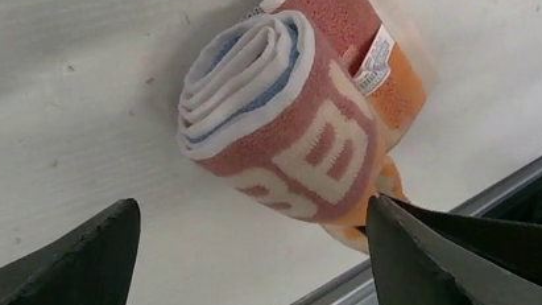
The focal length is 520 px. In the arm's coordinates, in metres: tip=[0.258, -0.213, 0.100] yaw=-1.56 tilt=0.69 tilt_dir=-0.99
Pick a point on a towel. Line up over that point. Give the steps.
Towel: pixel (276, 119)
Spot straight below the gripper: (136, 91)
Error right in the image ≈ 0.027 m
Error up in the image ≈ 0.006 m, after correcting for the viewing angle (in raw pixels, the point is below the landing spot)
Image right, in the arm's axes = (cos(yaw), sin(yaw)) = (cos(-1.56), sin(-1.56)) = (0.011, -1.000)
Image up, in the arm's axes = (-sin(yaw), cos(yaw)) = (1.000, 0.011)
Move = error right · image right + error up · image up = 0.027 · (0.011, -1.000) + 0.006 · (1.000, 0.011) = (0.006, -0.027) m
Goal = tip + move = (0.258, -0.213) + (0.006, -0.027) = (0.264, -0.240) m
Distance to move = √(0.006² + (-0.027)²) = 0.028 m
Already lined up (within 0.02 m)? 0.028 ≥ 0.02, so no
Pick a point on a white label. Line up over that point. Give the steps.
White label: pixel (375, 70)
Spot straight below the gripper: (136, 91)
Error right in the image ≈ 0.109 m
Error up in the image ≈ -0.005 m, after correcting for the viewing angle (in raw pixels, the point is above the landing spot)
Image right, in the arm's axes = (cos(yaw), sin(yaw)) = (cos(-1.56), sin(-1.56)) = (0.011, -1.000)
Image up, in the arm's axes = (-sin(yaw), cos(yaw)) = (1.000, 0.011)
Move = error right · image right + error up · image up = 0.109 · (0.011, -1.000) + (-0.005) · (1.000, 0.011) = (-0.004, -0.109) m
Goal = tip + move = (0.258, -0.213) + (-0.004, -0.109) = (0.254, -0.322) m
Distance to move = √((-0.004)² + (-0.109)²) = 0.109 m
Already lined up (within 0.02 m)? 0.109 ≥ 0.02, so no
